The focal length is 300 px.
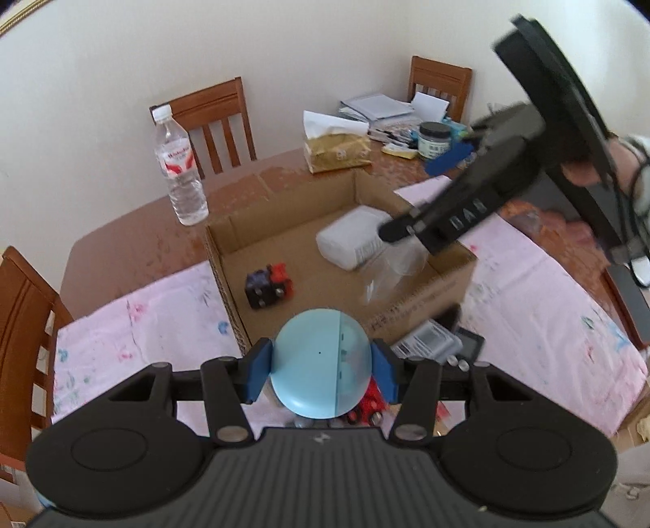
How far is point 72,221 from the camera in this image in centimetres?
101.5

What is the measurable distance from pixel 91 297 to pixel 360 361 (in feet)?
1.642

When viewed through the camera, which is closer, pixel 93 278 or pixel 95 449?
pixel 95 449

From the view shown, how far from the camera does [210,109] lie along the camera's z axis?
3.365ft

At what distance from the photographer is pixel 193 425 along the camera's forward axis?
265 mm

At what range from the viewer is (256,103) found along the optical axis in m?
1.156

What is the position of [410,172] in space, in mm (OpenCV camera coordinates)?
(182, -207, 582)

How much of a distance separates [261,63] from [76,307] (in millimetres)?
1157

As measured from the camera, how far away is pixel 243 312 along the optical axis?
34.8 cm

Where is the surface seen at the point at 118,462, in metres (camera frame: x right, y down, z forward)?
(-0.041, 0.039, 0.042)

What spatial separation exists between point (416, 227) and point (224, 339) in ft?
0.874

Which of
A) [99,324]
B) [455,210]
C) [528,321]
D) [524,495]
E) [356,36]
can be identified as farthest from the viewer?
[356,36]

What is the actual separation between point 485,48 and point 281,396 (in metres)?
1.449

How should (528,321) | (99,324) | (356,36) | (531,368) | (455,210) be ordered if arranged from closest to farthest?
1. (455,210)
2. (531,368)
3. (528,321)
4. (99,324)
5. (356,36)

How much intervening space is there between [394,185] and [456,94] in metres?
0.996

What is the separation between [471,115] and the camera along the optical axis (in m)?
1.156

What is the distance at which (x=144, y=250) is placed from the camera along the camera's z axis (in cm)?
48.4

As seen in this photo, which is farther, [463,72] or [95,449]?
[463,72]

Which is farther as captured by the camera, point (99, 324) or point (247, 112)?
point (247, 112)

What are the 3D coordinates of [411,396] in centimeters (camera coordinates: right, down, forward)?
(2.5, 3.4, 7.6)

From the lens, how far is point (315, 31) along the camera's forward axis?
3.380ft

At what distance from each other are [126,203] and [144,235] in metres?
0.832

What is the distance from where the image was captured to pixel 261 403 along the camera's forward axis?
11.19 inches
